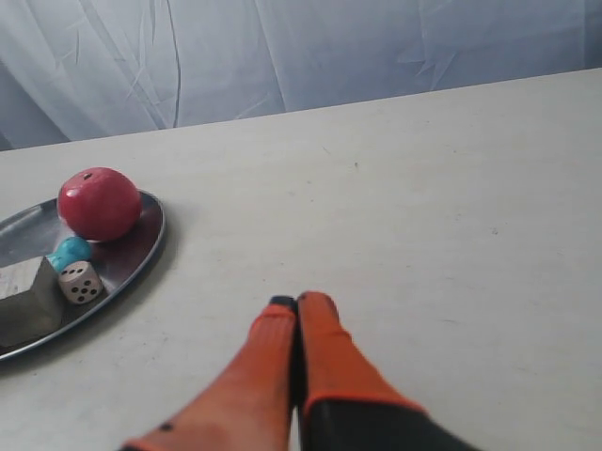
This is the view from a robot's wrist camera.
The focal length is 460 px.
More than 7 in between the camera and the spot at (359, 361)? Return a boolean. False
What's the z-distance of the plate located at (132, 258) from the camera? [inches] 18.4
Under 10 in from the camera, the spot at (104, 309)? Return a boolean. False
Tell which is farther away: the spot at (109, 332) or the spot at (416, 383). spot at (109, 332)
